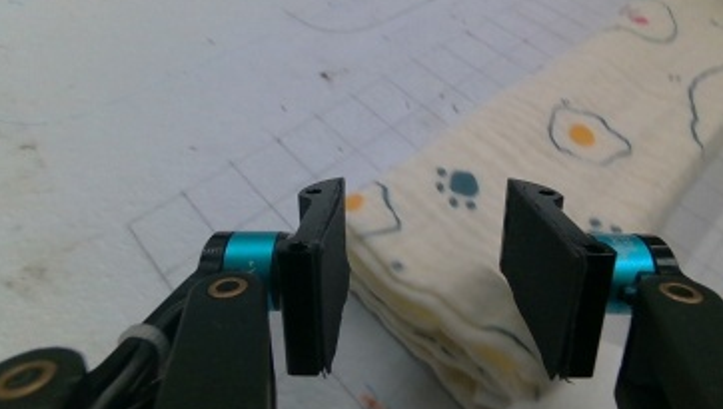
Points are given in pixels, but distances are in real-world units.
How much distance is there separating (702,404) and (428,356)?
78 millimetres

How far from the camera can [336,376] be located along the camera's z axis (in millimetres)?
121

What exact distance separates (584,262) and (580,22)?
21.5 centimetres

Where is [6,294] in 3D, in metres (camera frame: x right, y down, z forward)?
(-0.102, 0.026, 0.130)

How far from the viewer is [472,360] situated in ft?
0.358

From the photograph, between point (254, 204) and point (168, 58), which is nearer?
point (254, 204)

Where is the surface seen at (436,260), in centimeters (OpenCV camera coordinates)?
(2.0, 1.5, 11.4)

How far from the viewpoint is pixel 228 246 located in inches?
3.16

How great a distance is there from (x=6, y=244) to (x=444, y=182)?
0.136m

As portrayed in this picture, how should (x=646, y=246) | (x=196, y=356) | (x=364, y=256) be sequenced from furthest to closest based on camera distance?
(x=364, y=256)
(x=646, y=246)
(x=196, y=356)

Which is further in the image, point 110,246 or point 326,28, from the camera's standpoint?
point 326,28

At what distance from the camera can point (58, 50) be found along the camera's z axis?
0.192 meters

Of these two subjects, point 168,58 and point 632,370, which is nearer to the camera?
point 632,370

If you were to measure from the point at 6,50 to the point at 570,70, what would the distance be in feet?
0.784

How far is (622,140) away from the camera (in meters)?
0.156

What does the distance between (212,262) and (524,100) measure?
0.133 m

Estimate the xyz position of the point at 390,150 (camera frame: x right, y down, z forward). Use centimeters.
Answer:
(1.2, -2.1, 16.9)

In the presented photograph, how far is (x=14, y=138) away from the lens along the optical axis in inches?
6.42

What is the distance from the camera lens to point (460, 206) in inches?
4.69

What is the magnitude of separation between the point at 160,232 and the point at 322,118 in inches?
2.91

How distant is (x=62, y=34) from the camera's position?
0.199 meters

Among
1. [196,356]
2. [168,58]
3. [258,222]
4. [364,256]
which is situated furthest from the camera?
[168,58]

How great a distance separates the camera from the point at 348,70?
0.640 ft
